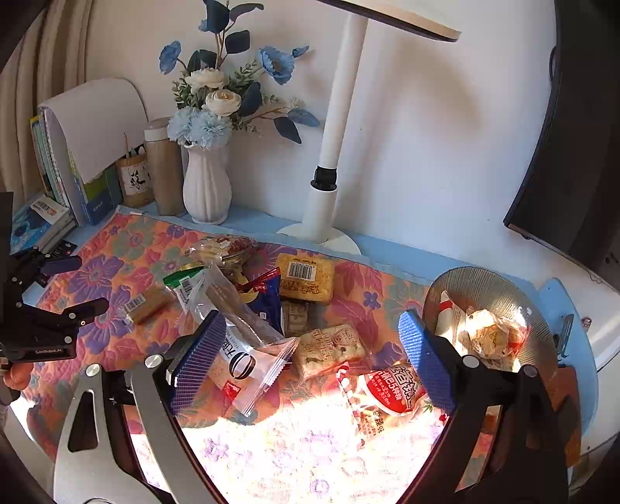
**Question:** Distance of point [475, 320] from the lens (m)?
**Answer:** 0.260 m.

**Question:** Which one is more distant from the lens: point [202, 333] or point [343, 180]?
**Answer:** Point [343, 180].

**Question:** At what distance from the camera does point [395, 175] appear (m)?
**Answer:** 0.392 m.

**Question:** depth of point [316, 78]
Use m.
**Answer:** 0.310 m.

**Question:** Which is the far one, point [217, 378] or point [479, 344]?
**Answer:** Point [479, 344].

